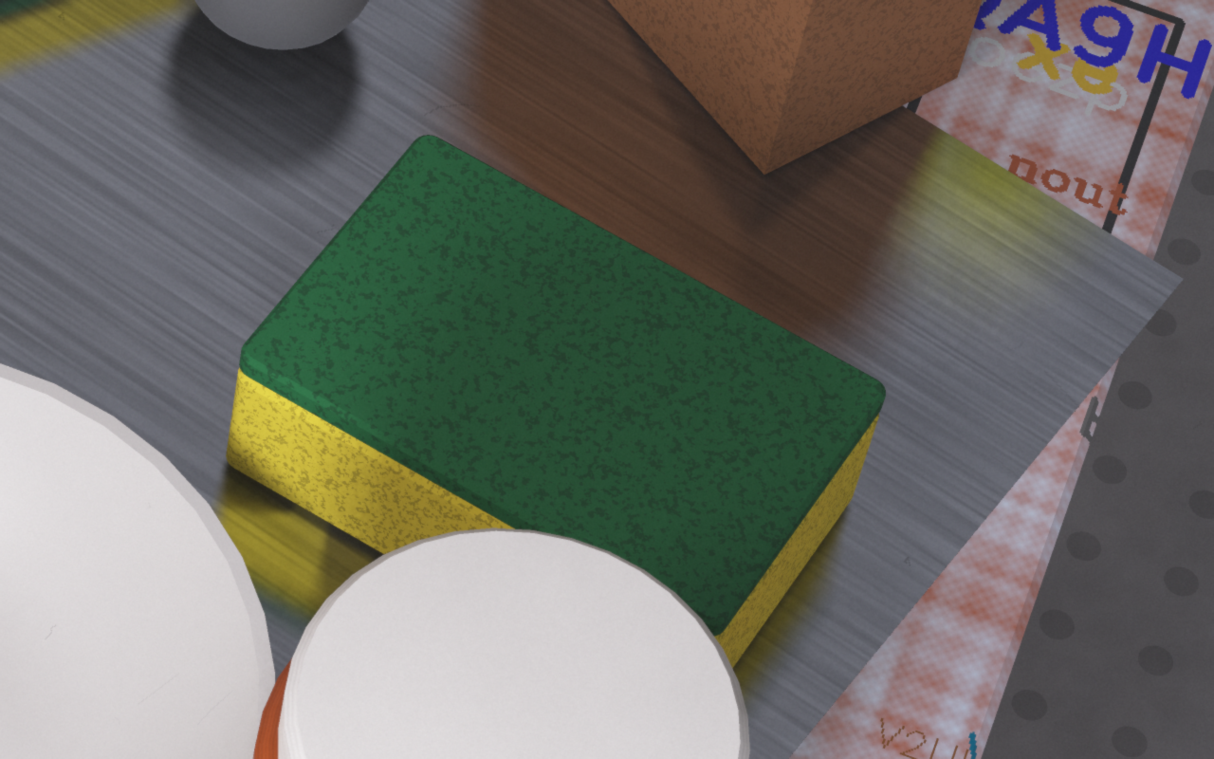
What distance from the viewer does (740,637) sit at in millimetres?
933

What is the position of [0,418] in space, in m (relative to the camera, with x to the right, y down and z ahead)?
(-0.117, 0.008, 0.925)

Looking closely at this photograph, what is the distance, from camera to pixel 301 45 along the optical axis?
1.01 meters

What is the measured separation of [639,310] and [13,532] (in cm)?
13.0

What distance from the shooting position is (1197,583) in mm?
1990

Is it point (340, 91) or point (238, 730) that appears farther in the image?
point (340, 91)

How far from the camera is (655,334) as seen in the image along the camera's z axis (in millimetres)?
945

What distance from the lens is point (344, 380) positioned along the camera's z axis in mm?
927

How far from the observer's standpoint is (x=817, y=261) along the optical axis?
3.317 feet

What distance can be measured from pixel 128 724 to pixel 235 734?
0.093ft

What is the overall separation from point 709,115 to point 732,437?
119 millimetres

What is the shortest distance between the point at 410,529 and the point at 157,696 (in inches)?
2.49

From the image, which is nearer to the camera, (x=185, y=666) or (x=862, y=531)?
(x=185, y=666)

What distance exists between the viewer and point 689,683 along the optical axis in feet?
2.65

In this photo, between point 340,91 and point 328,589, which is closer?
point 328,589

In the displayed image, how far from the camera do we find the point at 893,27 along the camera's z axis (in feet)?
3.31

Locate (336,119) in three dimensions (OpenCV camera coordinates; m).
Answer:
(-0.057, -0.055, 1.015)
